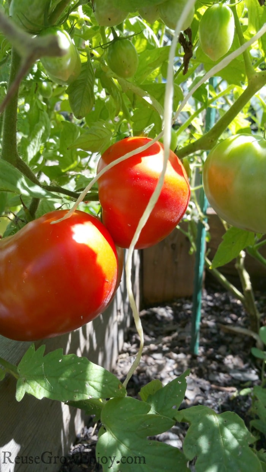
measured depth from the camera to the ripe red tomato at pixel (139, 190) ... 38 centimeters
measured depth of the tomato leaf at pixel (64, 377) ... 36 centimeters
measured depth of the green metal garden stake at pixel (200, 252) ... 89 centimeters
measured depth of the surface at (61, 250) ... 37 centimeters
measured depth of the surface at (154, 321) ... 110 centimeters
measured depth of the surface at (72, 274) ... 37 centimeters
